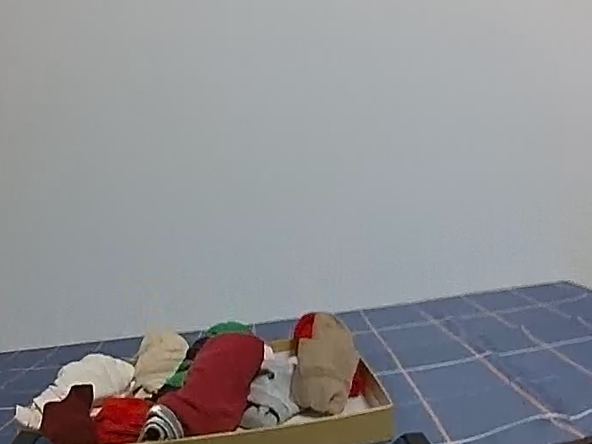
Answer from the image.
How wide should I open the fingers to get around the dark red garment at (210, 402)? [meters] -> 0.058 meters
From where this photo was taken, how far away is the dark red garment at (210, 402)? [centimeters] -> The camera is 43.2 centimeters from the dark red garment at (210, 402).
